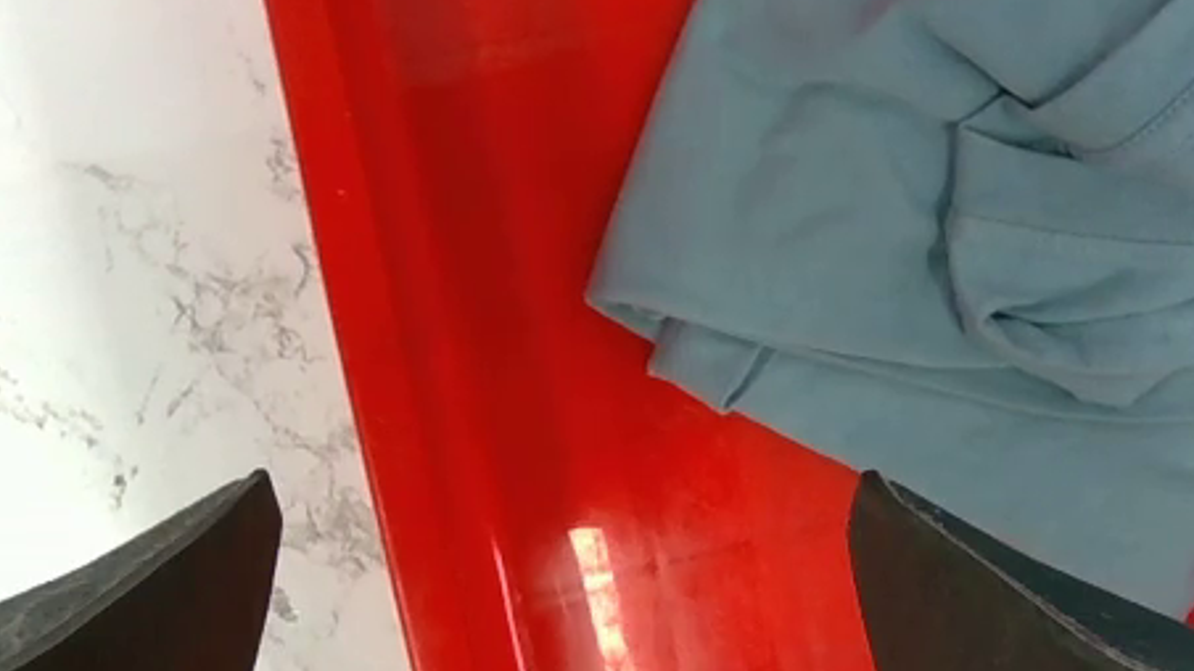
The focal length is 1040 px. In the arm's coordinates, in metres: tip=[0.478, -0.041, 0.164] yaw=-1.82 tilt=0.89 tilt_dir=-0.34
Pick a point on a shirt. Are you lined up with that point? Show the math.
Shirt: pixel (1002, 175)
Spot straight below the gripper: (507, 446)
Error right in the image ≈ 0.128 m
Error up in the image ≈ 0.072 m
Image right, in the arm's axes = (cos(yaw), sin(yaw)) = (cos(-1.82), sin(-1.82)) = (-0.247, -0.969)
Image up, in the arm's axes = (-sin(yaw), cos(yaw)) = (0.969, -0.247)
Move = error right × image right + error up × image up = 0.128 × (-0.247, -0.969) + 0.072 × (0.969, -0.247) = (0.038, -0.142) m
New position = tip + move = (0.478, -0.041) + (0.038, -0.142) = (0.516, -0.183) m
Distance to move = √(0.038² + (-0.142)²) = 0.147 m
Lined up (within 0.02 m)? 0.147 ≥ 0.02, so no
